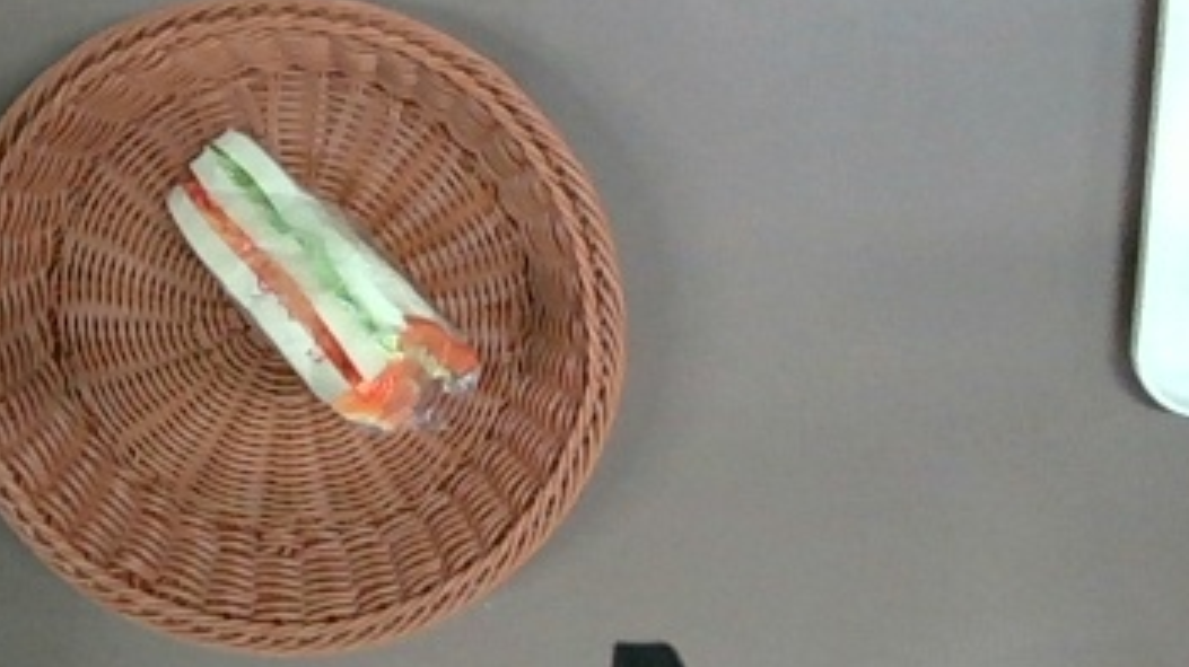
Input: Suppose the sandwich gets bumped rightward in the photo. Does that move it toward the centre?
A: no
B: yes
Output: B
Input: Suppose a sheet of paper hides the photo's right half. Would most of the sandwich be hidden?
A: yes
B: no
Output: B
